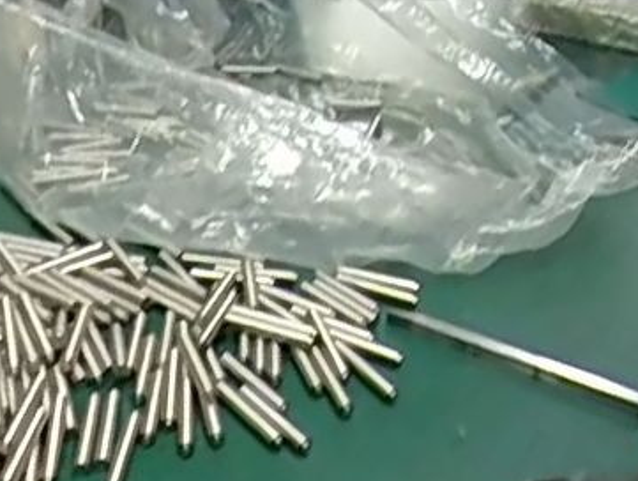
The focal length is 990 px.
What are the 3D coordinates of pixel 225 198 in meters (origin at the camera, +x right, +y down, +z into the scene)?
(-0.057, -0.025, 0.596)

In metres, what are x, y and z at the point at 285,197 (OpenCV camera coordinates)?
(-0.020, -0.025, 0.582)

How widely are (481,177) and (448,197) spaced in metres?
0.04

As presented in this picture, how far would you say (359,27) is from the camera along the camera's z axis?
89.3 centimetres

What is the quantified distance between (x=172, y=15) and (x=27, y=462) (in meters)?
0.52

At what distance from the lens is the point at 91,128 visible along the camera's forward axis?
76.7 centimetres

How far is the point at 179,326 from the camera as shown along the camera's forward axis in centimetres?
53.2

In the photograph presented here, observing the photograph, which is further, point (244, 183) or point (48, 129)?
point (48, 129)

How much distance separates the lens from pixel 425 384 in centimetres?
51.7

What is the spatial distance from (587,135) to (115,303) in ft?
1.38

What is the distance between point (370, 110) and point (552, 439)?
0.40m

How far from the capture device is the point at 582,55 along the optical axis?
3.552 feet

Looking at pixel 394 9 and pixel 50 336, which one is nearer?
pixel 50 336

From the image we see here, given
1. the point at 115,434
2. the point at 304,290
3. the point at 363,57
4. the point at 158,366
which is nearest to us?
the point at 115,434

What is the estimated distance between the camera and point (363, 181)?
1.951 feet

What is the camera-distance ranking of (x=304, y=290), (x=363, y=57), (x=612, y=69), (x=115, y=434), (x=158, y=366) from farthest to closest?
(x=612, y=69), (x=363, y=57), (x=304, y=290), (x=158, y=366), (x=115, y=434)

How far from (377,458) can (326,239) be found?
0.532ft

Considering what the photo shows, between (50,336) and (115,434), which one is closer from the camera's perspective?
(115,434)

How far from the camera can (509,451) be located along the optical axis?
1.627 ft

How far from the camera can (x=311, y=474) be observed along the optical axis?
1.488 ft

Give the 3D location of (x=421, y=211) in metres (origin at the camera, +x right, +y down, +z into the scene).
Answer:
(0.063, -0.018, 0.620)

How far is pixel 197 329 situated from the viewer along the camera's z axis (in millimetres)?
528

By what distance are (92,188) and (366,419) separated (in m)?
0.26
